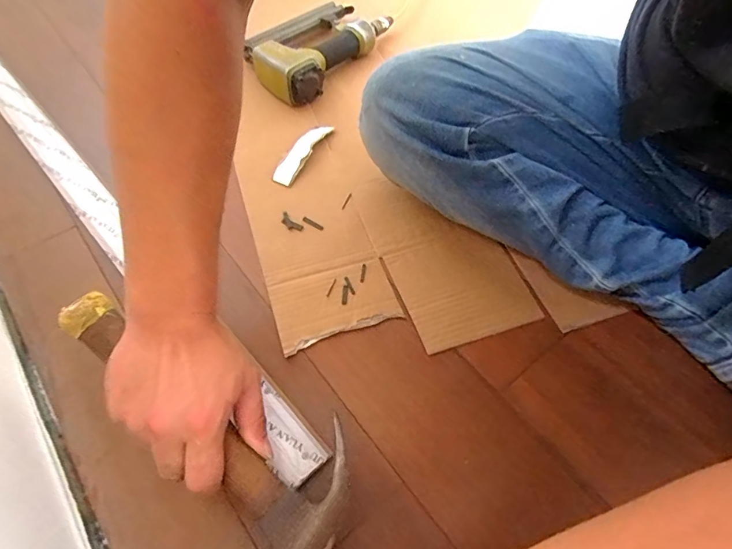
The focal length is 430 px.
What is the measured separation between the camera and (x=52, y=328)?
17.68 inches

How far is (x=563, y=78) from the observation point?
16.73 inches

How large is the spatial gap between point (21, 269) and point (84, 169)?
0.491 feet

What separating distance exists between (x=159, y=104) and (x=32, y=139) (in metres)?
0.475

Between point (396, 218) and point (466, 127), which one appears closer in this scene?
point (466, 127)

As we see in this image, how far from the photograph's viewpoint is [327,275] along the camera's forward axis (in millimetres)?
483

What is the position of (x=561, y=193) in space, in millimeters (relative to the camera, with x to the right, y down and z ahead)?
(190, -79, 419)

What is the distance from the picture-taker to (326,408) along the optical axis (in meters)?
0.411

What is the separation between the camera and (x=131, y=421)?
0.295 metres

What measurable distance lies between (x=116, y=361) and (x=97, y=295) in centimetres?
8.3

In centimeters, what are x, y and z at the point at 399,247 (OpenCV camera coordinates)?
(4.0, -3.2, 51.0)

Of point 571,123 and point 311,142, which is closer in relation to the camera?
point 571,123

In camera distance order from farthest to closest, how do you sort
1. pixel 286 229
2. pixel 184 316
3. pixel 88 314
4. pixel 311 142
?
pixel 311 142
pixel 286 229
pixel 88 314
pixel 184 316

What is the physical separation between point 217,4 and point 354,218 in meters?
0.296

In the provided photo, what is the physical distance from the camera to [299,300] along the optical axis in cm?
46.6

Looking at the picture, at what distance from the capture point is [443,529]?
1.154ft

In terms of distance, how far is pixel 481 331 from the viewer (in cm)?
45.1

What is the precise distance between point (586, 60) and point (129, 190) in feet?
1.401

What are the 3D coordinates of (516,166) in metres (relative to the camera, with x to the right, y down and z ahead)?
(0.143, -0.102, 0.411)

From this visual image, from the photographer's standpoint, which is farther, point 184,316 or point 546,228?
point 546,228

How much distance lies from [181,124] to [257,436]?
0.225 metres

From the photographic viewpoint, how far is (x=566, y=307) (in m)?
0.463

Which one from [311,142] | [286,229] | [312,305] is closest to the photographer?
[312,305]
